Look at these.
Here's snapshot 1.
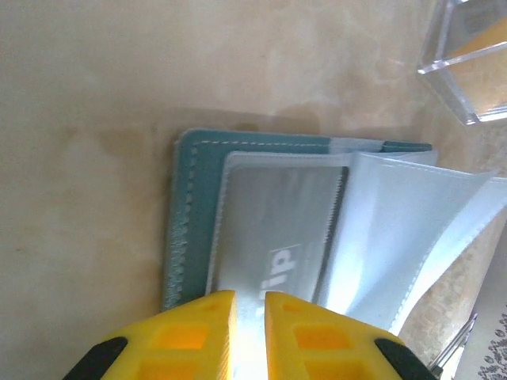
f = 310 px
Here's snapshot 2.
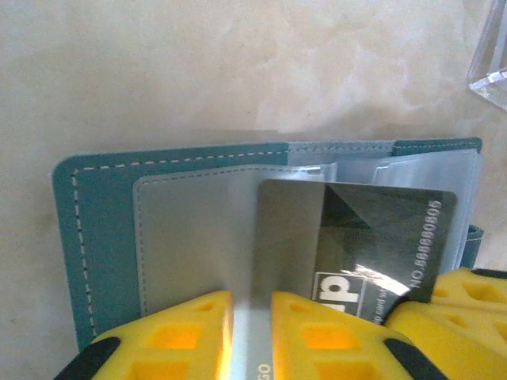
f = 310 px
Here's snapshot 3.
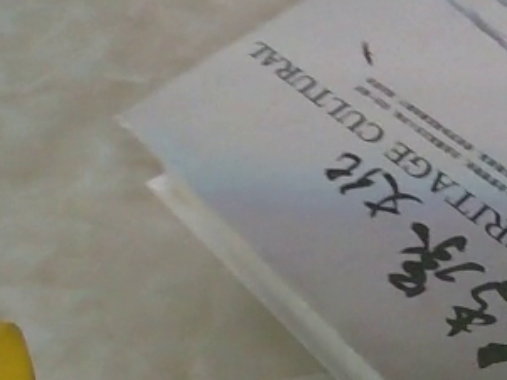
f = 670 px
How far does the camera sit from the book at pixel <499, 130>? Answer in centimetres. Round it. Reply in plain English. The book at pixel <499, 130> has a depth from the camera of 20 cm.
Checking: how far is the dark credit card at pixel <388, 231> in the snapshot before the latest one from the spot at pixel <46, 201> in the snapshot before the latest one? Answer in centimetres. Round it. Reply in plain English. distance from the dark credit card at pixel <388, 231> in the snapshot before the latest one to the spot at pixel <46, 201> in the snapshot before the latest one is roughly 8 cm
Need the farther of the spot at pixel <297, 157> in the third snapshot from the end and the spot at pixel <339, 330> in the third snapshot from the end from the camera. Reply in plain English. Checking the spot at pixel <297, 157> in the third snapshot from the end against the spot at pixel <339, 330> in the third snapshot from the end, the farther from the camera turns out to be the spot at pixel <297, 157> in the third snapshot from the end.
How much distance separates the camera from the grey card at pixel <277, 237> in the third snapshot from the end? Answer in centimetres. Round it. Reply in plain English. The distance from the camera to the grey card at pixel <277, 237> in the third snapshot from the end is 10 cm.
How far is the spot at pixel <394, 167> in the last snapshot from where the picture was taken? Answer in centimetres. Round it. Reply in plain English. The spot at pixel <394, 167> in the last snapshot has a depth from the camera of 20 cm.
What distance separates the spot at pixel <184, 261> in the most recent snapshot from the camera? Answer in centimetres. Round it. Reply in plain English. From the lens, the spot at pixel <184, 261> in the most recent snapshot is about 25 cm away.
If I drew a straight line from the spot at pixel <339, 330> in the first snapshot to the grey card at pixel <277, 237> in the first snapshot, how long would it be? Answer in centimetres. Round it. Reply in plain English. The real-world distance between the spot at pixel <339, 330> in the first snapshot and the grey card at pixel <277, 237> in the first snapshot is approximately 4 cm.
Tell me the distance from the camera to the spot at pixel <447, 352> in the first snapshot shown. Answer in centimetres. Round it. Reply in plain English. From the lens, the spot at pixel <447, 352> in the first snapshot shown is about 49 cm away.
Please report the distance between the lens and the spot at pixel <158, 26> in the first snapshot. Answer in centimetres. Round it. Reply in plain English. The spot at pixel <158, 26> in the first snapshot lies at roughly 7 cm from the camera.
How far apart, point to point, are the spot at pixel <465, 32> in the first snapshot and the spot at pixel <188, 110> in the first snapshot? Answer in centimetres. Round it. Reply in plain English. The 3D distance between the spot at pixel <465, 32> in the first snapshot and the spot at pixel <188, 110> in the first snapshot comes to 15 cm.
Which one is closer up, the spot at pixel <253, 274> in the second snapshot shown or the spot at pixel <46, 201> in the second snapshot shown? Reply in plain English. Measured from the camera, the closer of the spot at pixel <253, 274> in the second snapshot shown and the spot at pixel <46, 201> in the second snapshot shown is the spot at pixel <46, 201> in the second snapshot shown.
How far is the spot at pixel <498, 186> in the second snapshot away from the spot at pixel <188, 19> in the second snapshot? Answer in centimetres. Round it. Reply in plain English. In the real scene, the spot at pixel <498, 186> in the second snapshot and the spot at pixel <188, 19> in the second snapshot are separated by 18 cm, point to point.
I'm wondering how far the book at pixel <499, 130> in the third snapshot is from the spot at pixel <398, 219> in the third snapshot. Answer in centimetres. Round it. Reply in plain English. The distance from the spot at pixel <398, 219> in the third snapshot to the book at pixel <499, 130> in the third snapshot is 5 cm.
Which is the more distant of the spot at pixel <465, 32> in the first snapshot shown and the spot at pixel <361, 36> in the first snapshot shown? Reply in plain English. Of the spot at pixel <465, 32> in the first snapshot shown and the spot at pixel <361, 36> in the first snapshot shown, the more remote from the camera is the spot at pixel <465, 32> in the first snapshot shown.
